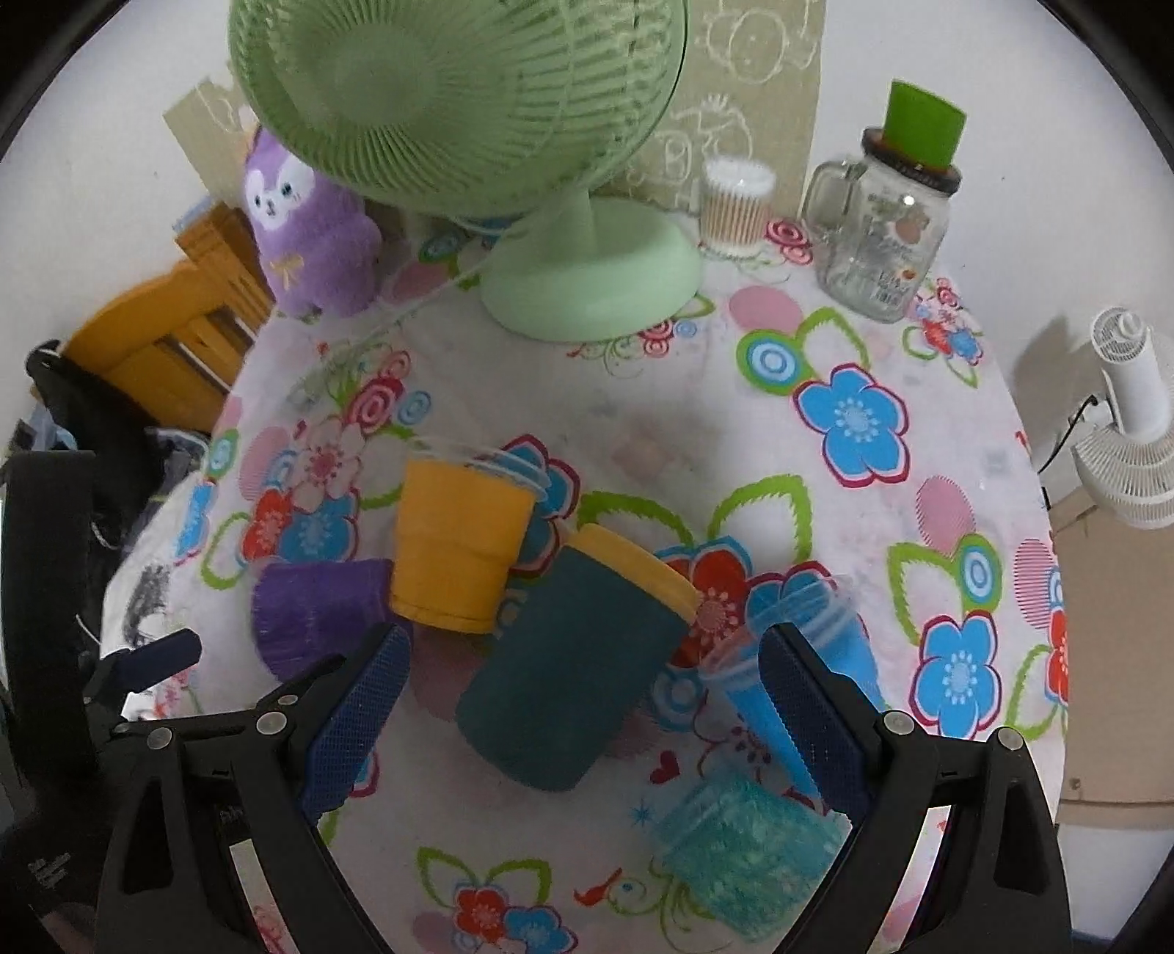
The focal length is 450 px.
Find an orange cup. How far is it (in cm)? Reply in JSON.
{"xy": [467, 505], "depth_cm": 19.1}
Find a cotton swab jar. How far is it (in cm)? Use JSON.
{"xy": [739, 187], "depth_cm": 25.6}
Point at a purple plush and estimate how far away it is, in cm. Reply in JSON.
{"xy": [315, 236], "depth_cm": 27.7}
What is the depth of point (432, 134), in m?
0.127
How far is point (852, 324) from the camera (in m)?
0.279
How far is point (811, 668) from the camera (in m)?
0.087
